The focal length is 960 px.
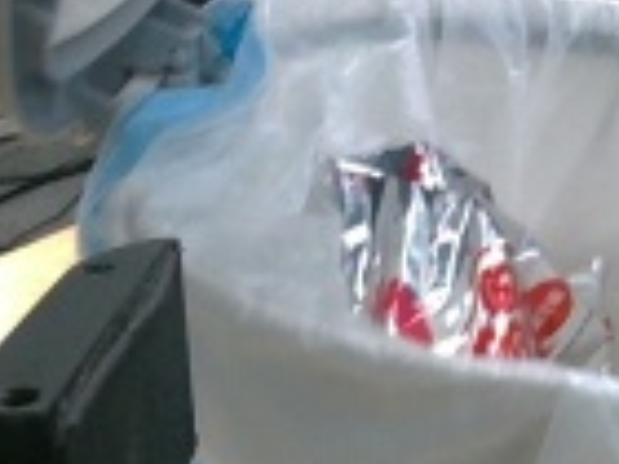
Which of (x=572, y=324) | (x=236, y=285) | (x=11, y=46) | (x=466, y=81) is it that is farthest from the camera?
(x=572, y=324)

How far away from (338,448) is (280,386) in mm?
15

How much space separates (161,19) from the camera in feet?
0.783

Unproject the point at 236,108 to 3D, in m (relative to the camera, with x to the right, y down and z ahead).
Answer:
(-0.016, -0.028, 0.227)

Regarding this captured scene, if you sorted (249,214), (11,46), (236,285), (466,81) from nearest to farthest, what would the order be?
(11,46) < (236,285) < (249,214) < (466,81)

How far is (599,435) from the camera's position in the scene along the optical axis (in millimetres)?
154

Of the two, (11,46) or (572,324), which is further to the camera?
(572,324)

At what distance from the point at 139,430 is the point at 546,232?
26.5 centimetres

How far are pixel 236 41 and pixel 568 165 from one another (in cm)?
13.4

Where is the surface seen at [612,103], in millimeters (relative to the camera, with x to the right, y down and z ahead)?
(100, -42, 312)

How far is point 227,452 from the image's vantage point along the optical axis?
0.177m

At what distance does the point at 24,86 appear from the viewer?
0.163m

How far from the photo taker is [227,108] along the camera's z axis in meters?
0.224

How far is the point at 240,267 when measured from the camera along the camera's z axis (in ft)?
0.570

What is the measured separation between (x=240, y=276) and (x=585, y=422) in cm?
6.5

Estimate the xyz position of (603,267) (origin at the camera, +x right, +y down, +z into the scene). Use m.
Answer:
(0.106, 0.013, 0.337)

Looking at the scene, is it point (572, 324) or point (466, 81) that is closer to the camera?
point (466, 81)

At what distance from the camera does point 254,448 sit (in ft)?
0.573

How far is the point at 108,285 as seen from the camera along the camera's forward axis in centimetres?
9.7

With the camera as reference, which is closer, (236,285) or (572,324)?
(236,285)

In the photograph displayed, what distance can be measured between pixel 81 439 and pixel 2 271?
52.2cm

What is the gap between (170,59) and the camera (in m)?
0.232

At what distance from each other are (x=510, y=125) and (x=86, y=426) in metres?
0.256
